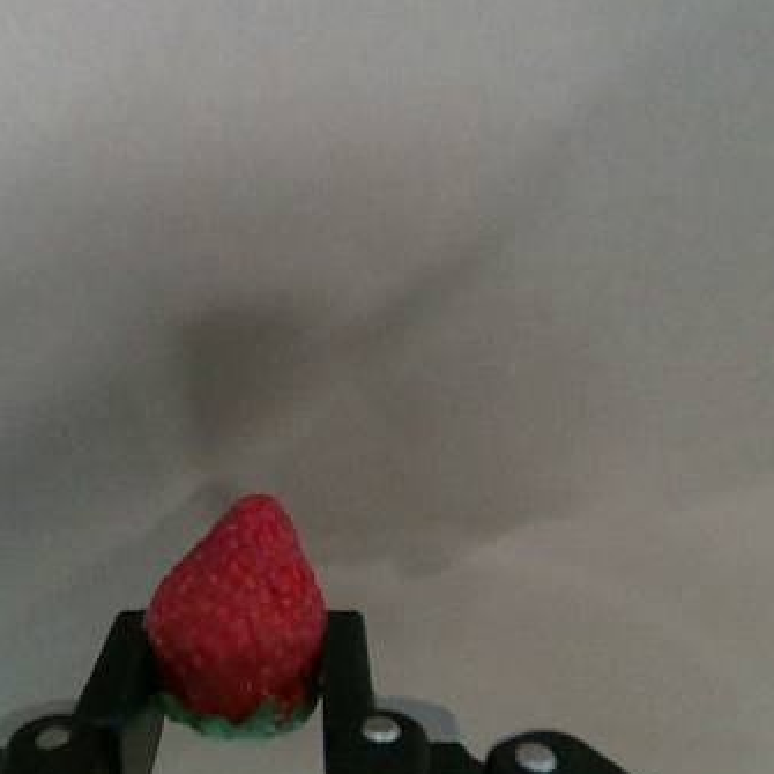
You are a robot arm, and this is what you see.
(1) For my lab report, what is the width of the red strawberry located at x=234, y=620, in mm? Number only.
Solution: 28
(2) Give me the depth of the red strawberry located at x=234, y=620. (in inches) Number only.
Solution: 5.3
